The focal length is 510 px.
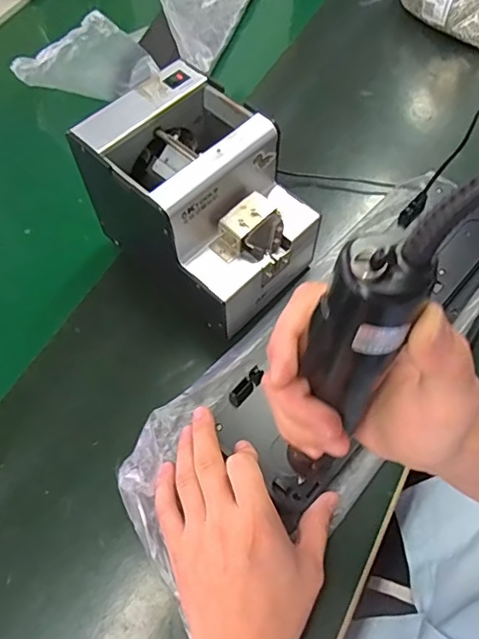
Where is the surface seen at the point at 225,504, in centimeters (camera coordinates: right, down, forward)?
(-1.0, 13.3, 36.9)

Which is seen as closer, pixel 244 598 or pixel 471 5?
pixel 244 598

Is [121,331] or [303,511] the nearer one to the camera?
[303,511]

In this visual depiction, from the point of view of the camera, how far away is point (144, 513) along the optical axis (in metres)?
0.39

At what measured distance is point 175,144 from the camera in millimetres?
434

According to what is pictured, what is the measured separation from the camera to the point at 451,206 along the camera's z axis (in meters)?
0.19

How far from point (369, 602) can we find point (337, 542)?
0.529 feet

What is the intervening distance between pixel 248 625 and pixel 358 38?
0.76 meters

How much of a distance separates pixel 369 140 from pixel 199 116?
239mm

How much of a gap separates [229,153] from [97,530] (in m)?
0.32

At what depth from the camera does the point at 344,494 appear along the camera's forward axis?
0.41 metres

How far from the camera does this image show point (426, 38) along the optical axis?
716mm

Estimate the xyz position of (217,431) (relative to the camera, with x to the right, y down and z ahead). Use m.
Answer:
(-0.018, 0.095, 0.434)

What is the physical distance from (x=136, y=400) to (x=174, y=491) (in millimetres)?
99

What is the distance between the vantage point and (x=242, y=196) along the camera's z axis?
1.465 feet

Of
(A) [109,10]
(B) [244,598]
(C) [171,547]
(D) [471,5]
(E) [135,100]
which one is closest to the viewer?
(B) [244,598]

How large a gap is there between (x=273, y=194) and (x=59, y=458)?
0.30m

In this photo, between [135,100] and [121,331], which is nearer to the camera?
[135,100]

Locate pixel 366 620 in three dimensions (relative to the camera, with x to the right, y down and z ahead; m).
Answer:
(0.121, 0.287, 0.489)

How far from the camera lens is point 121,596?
38.8 cm

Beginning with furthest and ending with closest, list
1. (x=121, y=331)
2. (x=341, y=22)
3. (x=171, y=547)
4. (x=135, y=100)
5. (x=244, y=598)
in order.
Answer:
1. (x=341, y=22)
2. (x=121, y=331)
3. (x=135, y=100)
4. (x=171, y=547)
5. (x=244, y=598)

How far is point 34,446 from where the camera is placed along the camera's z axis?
440 millimetres

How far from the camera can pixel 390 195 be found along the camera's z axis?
555 millimetres
